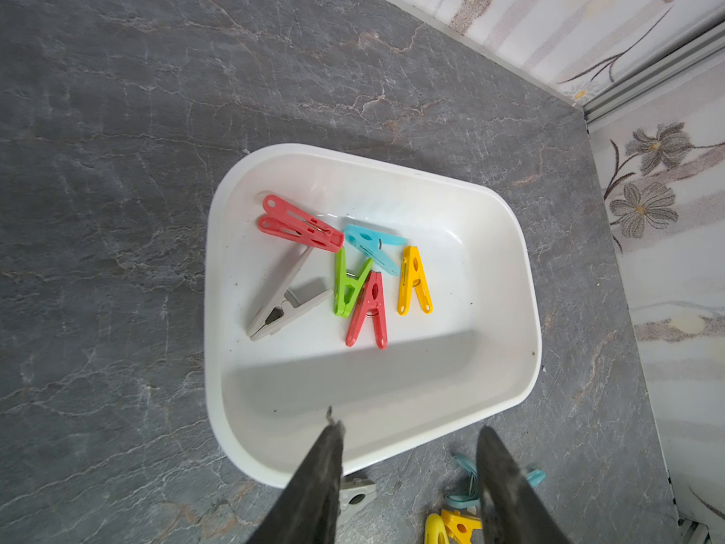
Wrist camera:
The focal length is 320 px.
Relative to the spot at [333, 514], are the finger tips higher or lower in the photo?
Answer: higher
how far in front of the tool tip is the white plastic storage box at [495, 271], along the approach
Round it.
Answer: 19 cm
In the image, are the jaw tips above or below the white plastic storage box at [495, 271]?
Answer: below
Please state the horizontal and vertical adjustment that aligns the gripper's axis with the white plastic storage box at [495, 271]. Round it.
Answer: right by 8 cm / down by 5 cm
